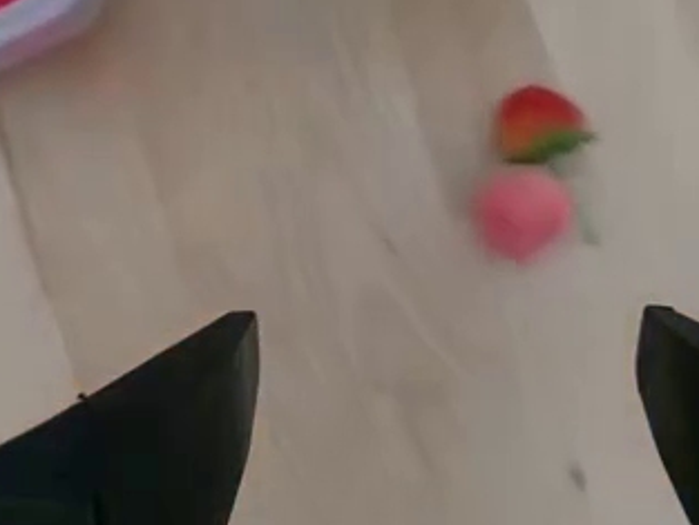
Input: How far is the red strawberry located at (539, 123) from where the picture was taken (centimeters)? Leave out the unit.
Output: 21.9
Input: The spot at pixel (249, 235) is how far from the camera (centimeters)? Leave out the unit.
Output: 24.7
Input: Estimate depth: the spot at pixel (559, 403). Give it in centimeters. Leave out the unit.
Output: 23.3
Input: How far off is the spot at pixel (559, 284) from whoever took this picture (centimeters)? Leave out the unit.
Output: 23.4
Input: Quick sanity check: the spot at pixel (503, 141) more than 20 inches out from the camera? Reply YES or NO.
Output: NO
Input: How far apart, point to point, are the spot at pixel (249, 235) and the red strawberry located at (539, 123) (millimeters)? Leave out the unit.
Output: 102
